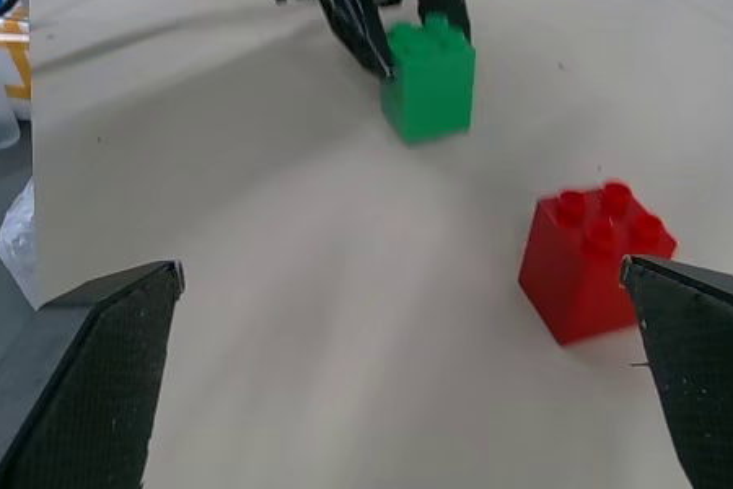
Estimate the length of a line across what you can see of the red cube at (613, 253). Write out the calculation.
Actual size: about 5.0 cm
Edges: (519, 281), (671, 237)
Apparent size = sqrt((671 - 519)^2 + (281 - 237)^2) = 158 px
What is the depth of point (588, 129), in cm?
29.2
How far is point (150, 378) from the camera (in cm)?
8.9
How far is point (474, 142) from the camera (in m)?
0.284
